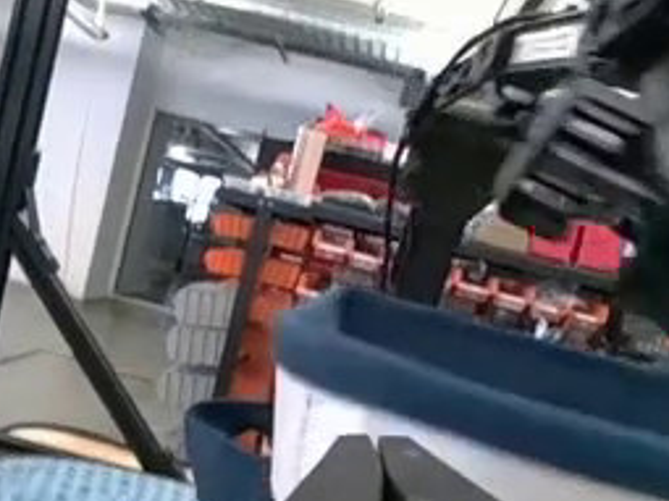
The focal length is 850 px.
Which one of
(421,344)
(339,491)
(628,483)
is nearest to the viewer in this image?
(339,491)

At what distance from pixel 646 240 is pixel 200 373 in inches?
97.07

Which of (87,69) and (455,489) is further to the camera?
(87,69)

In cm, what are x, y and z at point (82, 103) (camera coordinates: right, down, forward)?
(-153.3, -88.6, 516.7)

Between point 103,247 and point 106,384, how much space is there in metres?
4.550

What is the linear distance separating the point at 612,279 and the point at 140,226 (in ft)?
11.474

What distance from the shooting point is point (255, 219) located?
2609mm

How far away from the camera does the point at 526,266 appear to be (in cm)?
222.4

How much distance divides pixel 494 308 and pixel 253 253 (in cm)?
76.8

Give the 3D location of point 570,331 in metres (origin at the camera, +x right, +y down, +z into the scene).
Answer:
(0.605, 0.213, 2.217)

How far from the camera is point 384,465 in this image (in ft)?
0.304

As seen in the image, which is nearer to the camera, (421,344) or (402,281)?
(421,344)

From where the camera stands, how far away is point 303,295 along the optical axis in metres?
2.521

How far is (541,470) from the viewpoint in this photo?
0.146 meters

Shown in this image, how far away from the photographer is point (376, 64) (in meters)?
5.107

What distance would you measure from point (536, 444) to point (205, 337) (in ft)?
8.470

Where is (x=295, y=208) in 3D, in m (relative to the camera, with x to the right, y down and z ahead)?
(-0.121, -0.121, 2.550)

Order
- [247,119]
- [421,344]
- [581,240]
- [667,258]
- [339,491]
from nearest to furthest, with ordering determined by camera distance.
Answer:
[339,491]
[667,258]
[421,344]
[581,240]
[247,119]

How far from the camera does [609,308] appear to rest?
2.212 m

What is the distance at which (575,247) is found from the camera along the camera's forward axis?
7.373 ft

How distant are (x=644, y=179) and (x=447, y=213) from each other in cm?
37.4

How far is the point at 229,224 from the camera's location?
2714 mm

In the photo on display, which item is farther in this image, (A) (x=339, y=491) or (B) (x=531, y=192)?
(B) (x=531, y=192)
